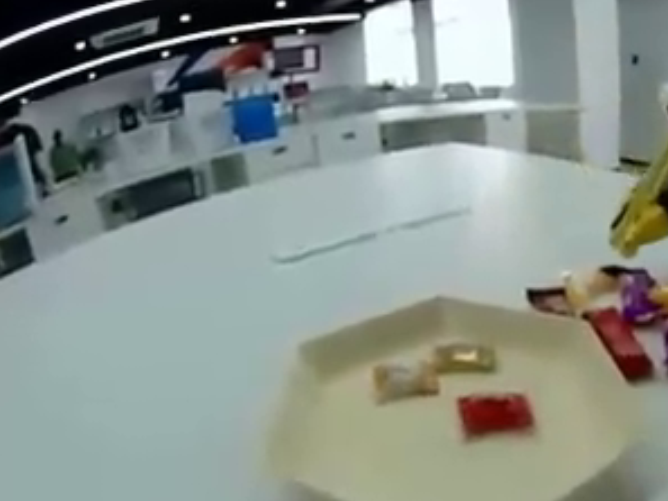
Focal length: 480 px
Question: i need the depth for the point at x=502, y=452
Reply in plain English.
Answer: From the viewpoint of this photo, the point at x=502, y=452 is 22.6cm away.

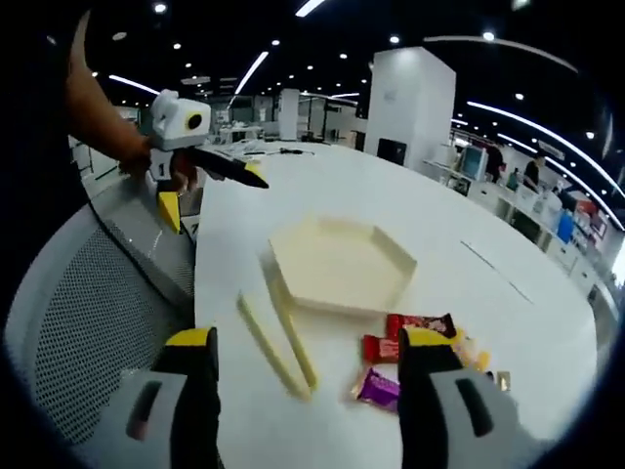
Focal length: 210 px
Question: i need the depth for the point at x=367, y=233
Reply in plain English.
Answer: From the viewpoint of this photo, the point at x=367, y=233 is 36.3cm away.

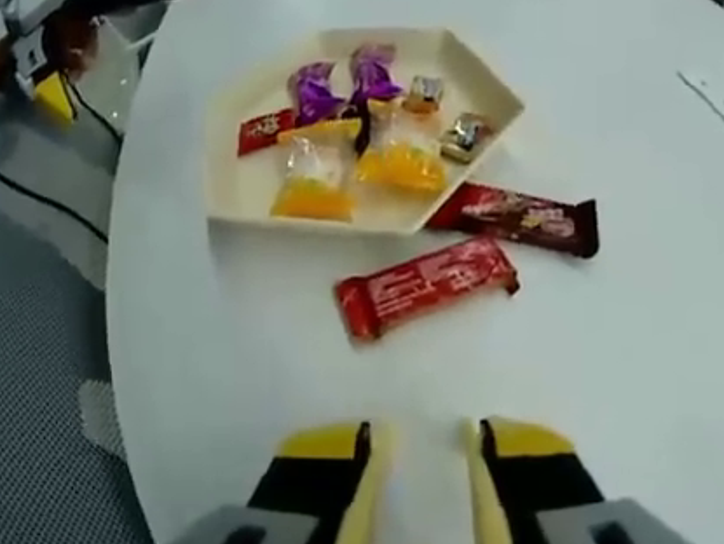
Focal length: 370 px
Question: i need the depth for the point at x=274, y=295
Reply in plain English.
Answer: From the viewpoint of this photo, the point at x=274, y=295 is 19.9cm away.

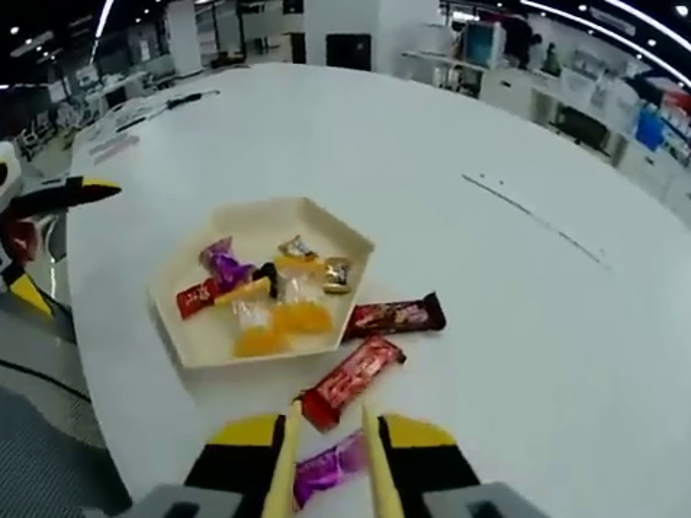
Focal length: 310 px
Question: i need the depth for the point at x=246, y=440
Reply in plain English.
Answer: From the viewpoint of this photo, the point at x=246, y=440 is 7.8cm away.

